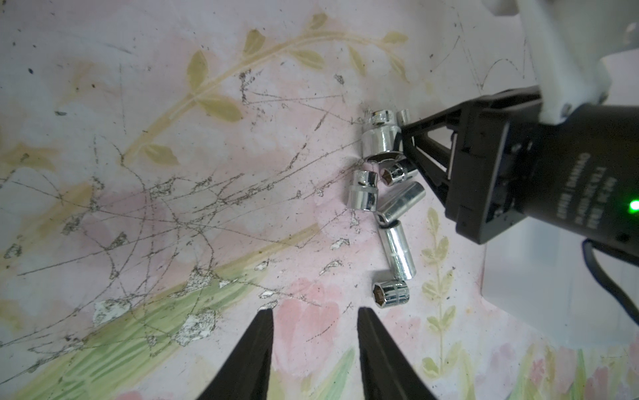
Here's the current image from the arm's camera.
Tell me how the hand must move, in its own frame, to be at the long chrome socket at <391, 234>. Right by 0.064 meters, down by 0.024 meters and forward by 0.091 meters
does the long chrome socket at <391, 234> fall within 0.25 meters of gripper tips Yes
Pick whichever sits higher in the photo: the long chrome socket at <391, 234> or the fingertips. The long chrome socket at <391, 234>
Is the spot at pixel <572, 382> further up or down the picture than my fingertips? Down
